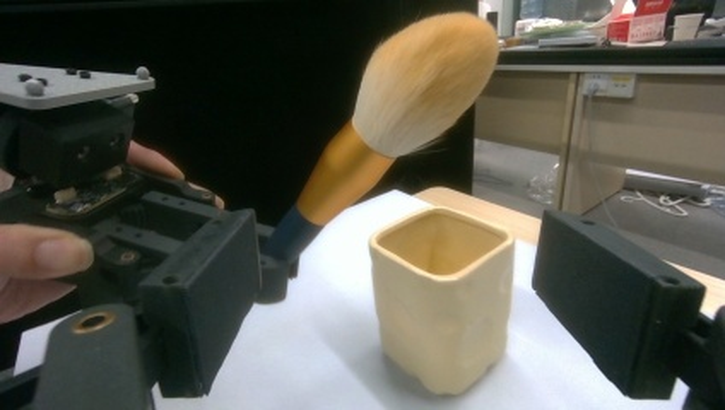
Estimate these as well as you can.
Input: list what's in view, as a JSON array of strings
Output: ["makeup brush", "pale yellow pot", "black gripper jaws", "handheld gripper device", "human hand", "white sheet", "desk", "wall socket", "white cables", "red and white box", "paper cup"]
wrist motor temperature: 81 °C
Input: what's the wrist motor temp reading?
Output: The wrist motor is at 81 °C.
Input: What is the depth value of the brush seen at 377,135? Round it. Say it as you would aloud.
Output: Thirteen centimetres
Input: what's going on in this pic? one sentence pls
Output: A hand holds a black gripper device gripping a fluffy makeup brush beside a pale yellow pot on a white surface, with another gripper's black jaws in the foreground and an office desk behind.
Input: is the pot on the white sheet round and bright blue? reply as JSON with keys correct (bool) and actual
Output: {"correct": false, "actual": "squarish with rounded corners, pale yellow"}
